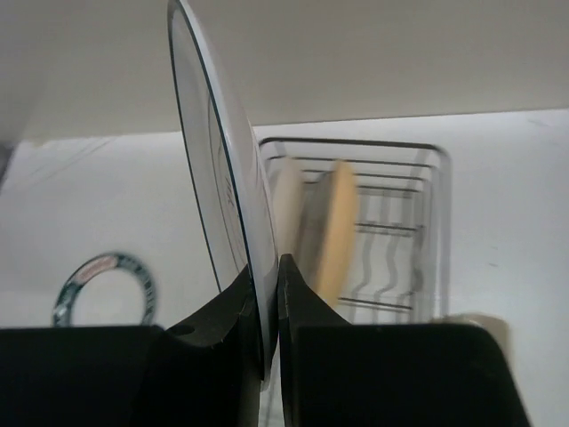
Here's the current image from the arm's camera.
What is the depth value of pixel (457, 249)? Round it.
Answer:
Roughly 19 inches from the viewpoint.
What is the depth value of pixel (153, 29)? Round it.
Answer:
Roughly 18 inches from the viewpoint.
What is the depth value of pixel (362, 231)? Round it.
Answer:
Roughly 21 inches from the viewpoint.
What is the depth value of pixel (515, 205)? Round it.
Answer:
Roughly 20 inches from the viewpoint.
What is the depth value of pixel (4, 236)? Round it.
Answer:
Roughly 26 inches from the viewpoint.
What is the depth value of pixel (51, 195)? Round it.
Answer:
Roughly 26 inches from the viewpoint.
